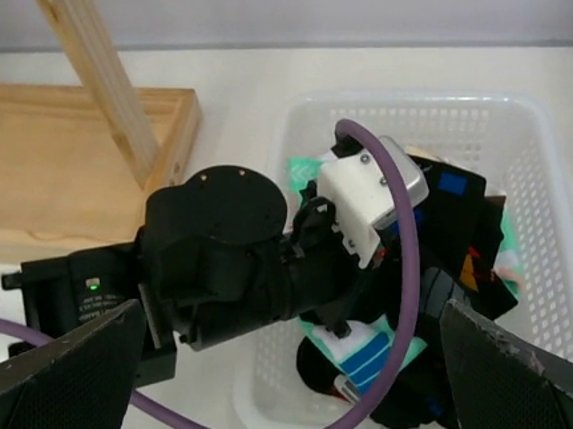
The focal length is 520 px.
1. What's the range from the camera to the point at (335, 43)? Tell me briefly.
77.0 cm.
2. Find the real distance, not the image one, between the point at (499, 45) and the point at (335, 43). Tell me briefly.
Around 23.2 cm, point to point.
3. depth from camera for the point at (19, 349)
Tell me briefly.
Looks like 26.6 cm.
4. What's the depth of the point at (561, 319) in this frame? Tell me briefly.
Roughly 40.1 cm.
